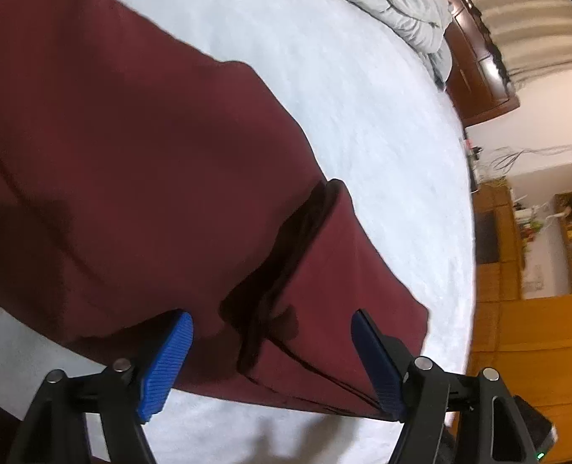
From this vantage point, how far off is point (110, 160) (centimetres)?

11.5 cm

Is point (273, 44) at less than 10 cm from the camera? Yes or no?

no

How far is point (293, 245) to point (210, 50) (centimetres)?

18.5 cm

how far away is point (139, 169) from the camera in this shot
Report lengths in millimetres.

126 mm

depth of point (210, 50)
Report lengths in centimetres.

18.0 cm

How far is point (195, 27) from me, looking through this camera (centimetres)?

17.2 cm

